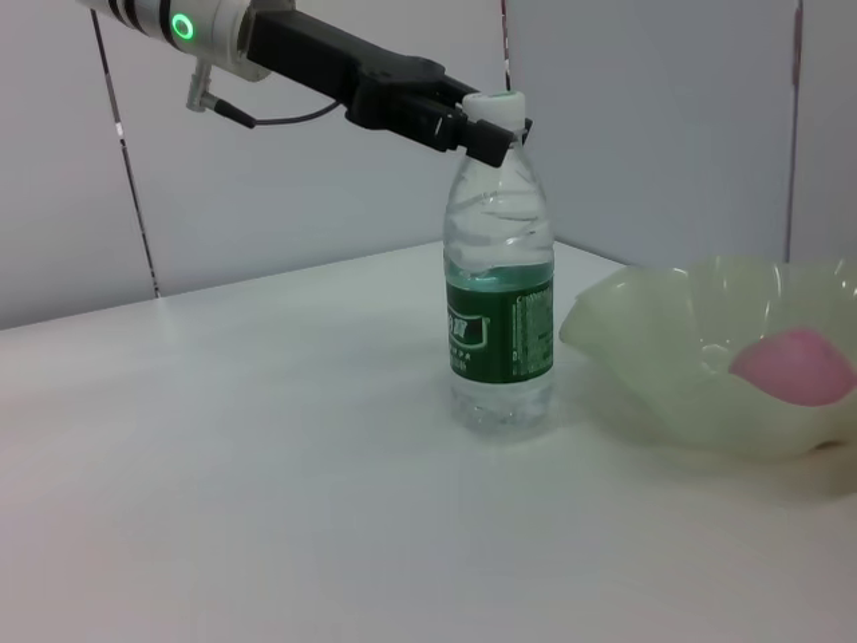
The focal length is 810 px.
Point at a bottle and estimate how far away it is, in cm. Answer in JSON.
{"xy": [498, 237], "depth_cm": 42.0}
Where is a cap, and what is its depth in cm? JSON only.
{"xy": [504, 110], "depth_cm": 40.6}
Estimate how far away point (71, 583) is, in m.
0.37
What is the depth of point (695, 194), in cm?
64.5
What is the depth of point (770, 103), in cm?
55.5
